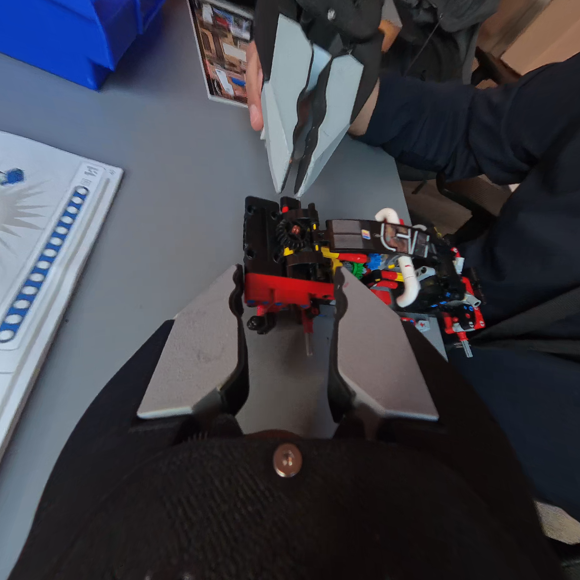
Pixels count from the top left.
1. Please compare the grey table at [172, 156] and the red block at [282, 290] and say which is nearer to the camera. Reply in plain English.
From the camera's viewpoint, the closer of the grey table at [172, 156] and the red block at [282, 290] is the red block.
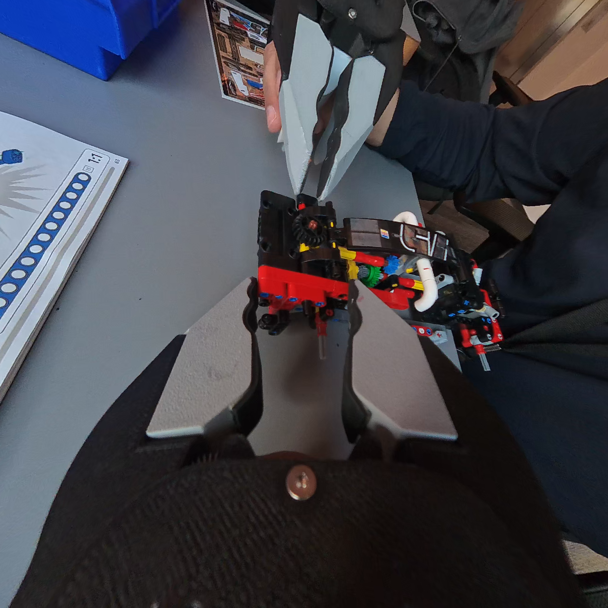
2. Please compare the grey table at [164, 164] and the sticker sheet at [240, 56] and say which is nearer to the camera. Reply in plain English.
From the camera's viewpoint, the closer of the grey table at [164, 164] and the sticker sheet at [240, 56] is the grey table.
